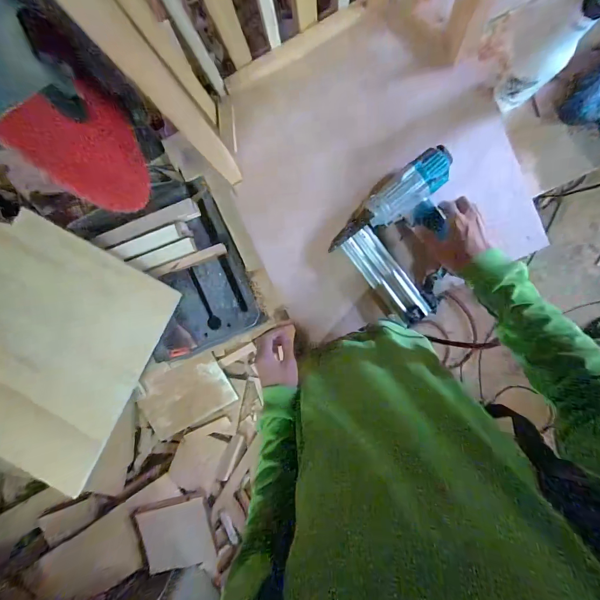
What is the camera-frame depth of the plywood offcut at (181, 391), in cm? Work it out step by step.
Edge pixels: (143, 417), (222, 369)
Actual span across the line of sight ~ 39.9 cm
Apparent span = sqrt((222 - 143)**2 + (417 - 369)**2) = 92 px
Focal length ~ 310 px
Distance from the camera = focal length * actual span / apparent span = 310 * 39.9 / 92 = 134.4 cm
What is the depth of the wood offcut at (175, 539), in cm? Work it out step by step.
Edge pixels: (138, 533), (212, 533)
Actual span across the line of sight ~ 30.6 cm
Apparent span = 212 - 138 = 74 px
Distance from the camera = focal length * actual span / apparent span = 310 * 30.6 / 74 = 128.2 cm
